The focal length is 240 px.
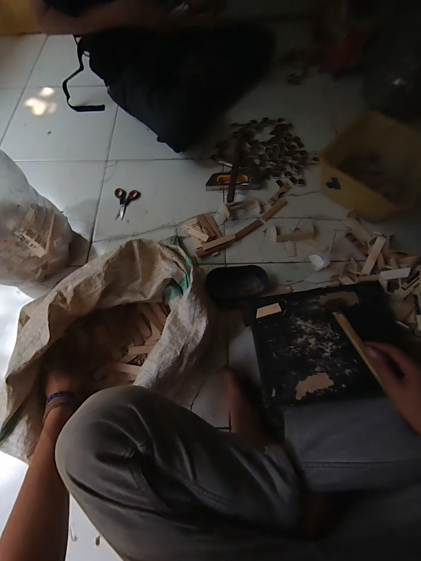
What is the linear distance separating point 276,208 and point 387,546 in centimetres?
71.7

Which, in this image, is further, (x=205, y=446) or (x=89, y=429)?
(x=205, y=446)

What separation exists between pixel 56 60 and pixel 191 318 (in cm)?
119.2

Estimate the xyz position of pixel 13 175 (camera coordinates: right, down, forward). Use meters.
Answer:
(-0.382, -0.205, 0.471)

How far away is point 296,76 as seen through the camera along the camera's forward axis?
89.9 cm

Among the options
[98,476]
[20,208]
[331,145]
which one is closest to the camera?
[98,476]

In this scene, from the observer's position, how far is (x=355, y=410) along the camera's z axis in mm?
448

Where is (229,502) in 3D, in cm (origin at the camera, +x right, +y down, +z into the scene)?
(2.7, 30.8, 33.7)

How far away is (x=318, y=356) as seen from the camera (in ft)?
1.50

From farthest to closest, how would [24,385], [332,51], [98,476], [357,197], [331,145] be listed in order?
[332,51]
[331,145]
[357,197]
[24,385]
[98,476]

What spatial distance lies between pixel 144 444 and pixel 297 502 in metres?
0.27

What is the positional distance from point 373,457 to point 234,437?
0.22 meters

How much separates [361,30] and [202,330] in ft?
3.29

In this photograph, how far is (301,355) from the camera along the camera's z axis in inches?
18.08

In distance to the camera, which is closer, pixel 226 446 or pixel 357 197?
pixel 226 446

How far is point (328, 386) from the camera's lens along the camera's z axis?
1.438 ft

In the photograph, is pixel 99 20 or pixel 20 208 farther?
pixel 99 20

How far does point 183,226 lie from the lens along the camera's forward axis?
720 mm

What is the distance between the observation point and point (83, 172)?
2.599 ft

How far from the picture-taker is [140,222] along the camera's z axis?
2.409 ft

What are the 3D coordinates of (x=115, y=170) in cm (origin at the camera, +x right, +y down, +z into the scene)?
(-31.7, -36.6, 80.5)

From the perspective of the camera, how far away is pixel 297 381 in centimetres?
44.5

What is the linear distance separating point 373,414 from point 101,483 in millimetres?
443
